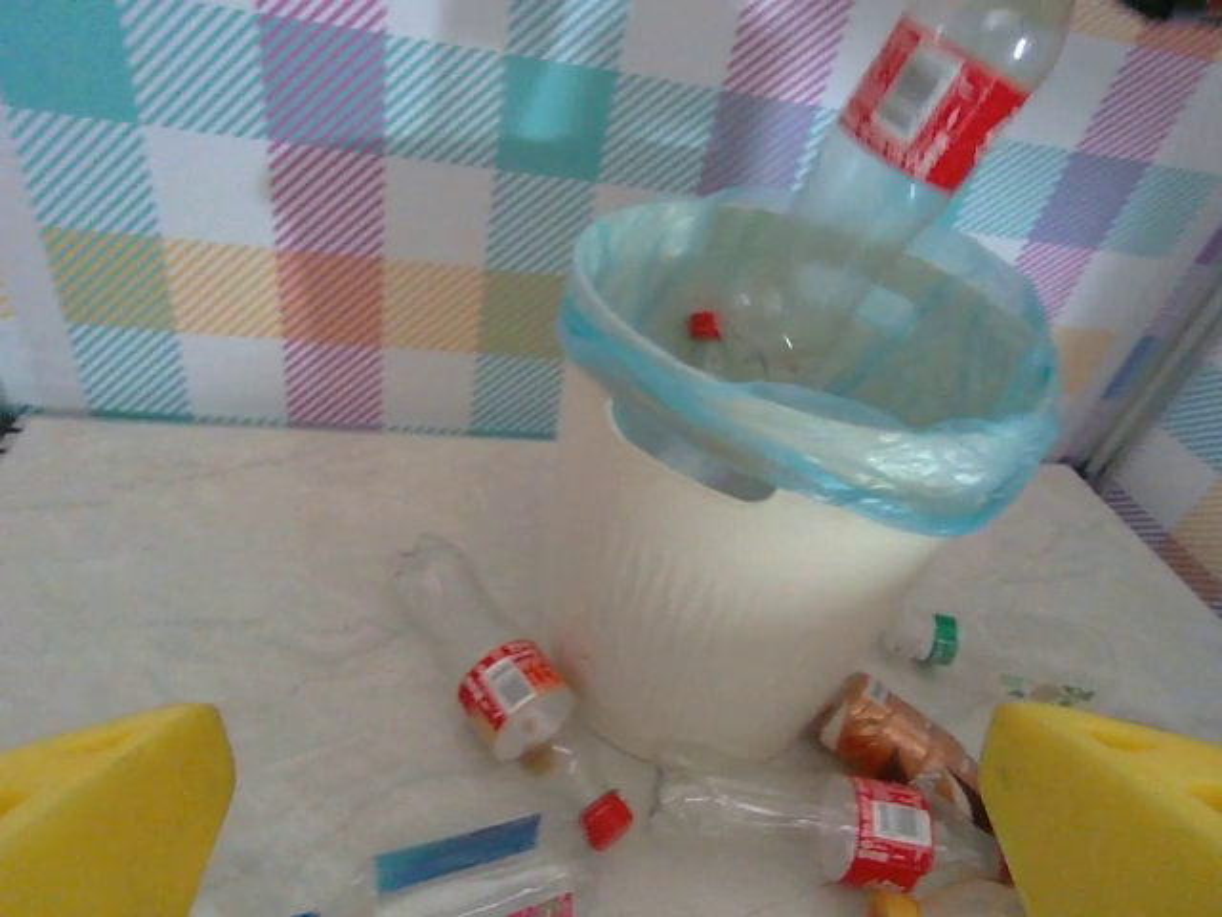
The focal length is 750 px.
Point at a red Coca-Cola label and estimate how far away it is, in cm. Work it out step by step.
Position in the image: (927, 109)
Opposite edges: (868, 68), (986, 145)
Size in the image = √((986 − 868)² + (145 − 68)²) = 141 px
Actual size ≈ 5.8 cm
Distance = focal length × actual size ÷ size in the image = 750 × 5.8 ÷ 141 = 30.9 cm
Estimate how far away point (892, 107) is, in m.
0.303
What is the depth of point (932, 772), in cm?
47.7
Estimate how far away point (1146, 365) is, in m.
0.860
